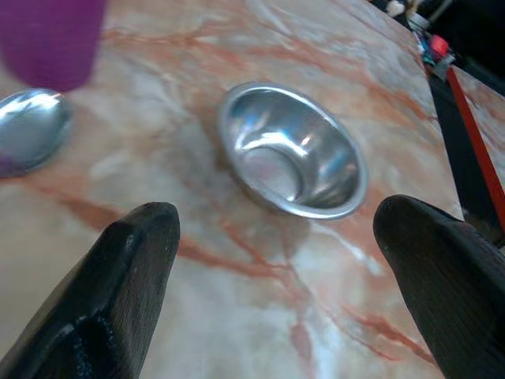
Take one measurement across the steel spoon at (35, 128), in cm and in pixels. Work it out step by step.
Physical size ≈ 4.6 cm
Endpoints: (35, 88), (35, 168)
Apparent size = 168 − 88 = 80 px
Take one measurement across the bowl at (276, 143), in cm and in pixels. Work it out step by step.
Physical size ≈ 11.8 cm
Endpoints: (221, 105), (362, 202)
Apparent size = √((362 − 221)² + (202 − 105)²) = 171 px
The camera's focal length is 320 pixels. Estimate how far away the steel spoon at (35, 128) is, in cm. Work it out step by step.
Depth = focal length × physical size ÷ apparent size = 320 × 4.6 ÷ 80 = 18.4 cm
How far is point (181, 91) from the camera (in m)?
0.267
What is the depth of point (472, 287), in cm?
6.2
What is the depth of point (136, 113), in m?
0.234
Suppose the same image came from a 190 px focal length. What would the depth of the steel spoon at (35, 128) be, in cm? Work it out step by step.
Depth = focal length × physical size ÷ apparent size = 190 × 4.6 ÷ 80 = 10.9 cm
